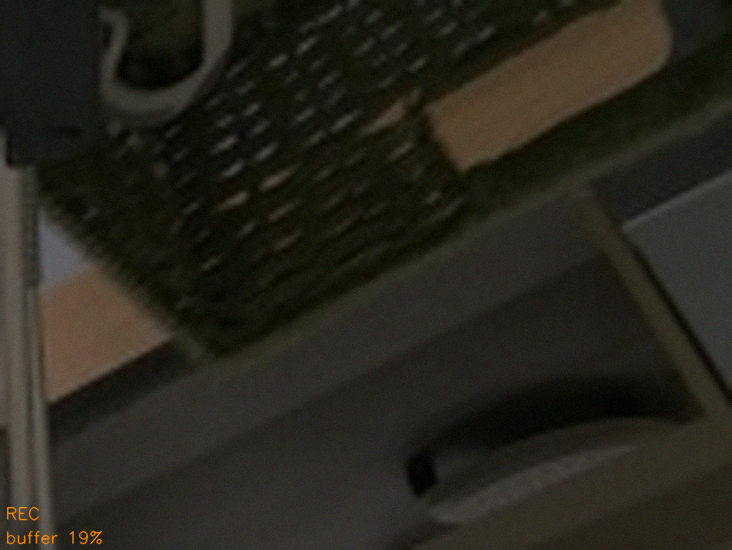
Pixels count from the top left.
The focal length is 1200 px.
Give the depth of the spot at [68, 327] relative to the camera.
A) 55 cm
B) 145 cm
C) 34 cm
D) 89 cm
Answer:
A) 55 cm
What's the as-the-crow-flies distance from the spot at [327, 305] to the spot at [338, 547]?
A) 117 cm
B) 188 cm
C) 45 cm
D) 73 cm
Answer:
B) 188 cm
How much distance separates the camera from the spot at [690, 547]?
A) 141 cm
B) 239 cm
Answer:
A) 141 cm
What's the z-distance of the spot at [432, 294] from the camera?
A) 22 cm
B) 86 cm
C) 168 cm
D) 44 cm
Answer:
C) 168 cm
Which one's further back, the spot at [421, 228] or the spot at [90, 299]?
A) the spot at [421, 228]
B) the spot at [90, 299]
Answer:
B) the spot at [90, 299]
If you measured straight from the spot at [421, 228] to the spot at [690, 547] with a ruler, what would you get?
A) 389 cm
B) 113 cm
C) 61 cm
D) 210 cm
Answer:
B) 113 cm
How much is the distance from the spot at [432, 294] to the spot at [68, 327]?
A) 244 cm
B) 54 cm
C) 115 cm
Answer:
C) 115 cm
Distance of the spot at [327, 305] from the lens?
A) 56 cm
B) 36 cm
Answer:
B) 36 cm
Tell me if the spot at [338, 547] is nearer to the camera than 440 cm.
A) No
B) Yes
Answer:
B) Yes
